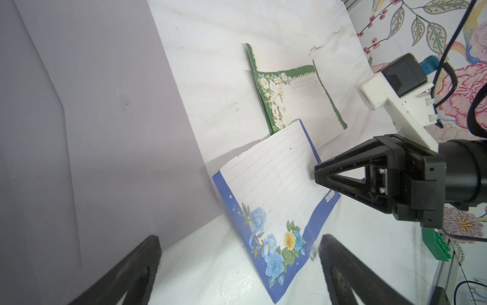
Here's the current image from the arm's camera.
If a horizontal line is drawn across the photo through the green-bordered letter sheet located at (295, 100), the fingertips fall below it.
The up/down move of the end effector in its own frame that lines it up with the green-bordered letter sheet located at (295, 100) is 32 mm up.
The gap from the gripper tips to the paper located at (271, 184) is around 103 mm.
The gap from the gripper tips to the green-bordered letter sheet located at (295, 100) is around 219 mm.
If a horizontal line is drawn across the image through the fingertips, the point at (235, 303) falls below it.
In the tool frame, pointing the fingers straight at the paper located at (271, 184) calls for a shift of 34 mm right and 32 mm down.
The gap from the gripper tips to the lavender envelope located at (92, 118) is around 130 mm.
